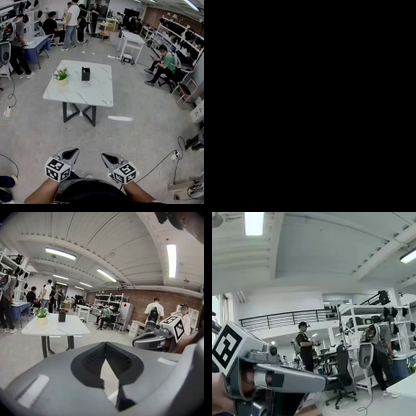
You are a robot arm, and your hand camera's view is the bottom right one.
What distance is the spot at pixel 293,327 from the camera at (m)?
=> 9.231 m
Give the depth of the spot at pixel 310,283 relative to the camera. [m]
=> 3.512 m
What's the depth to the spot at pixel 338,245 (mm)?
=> 2656 mm
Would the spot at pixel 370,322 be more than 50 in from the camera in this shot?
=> yes
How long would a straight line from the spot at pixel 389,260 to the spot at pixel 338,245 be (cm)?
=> 135.1 cm
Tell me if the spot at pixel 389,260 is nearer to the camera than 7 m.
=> yes
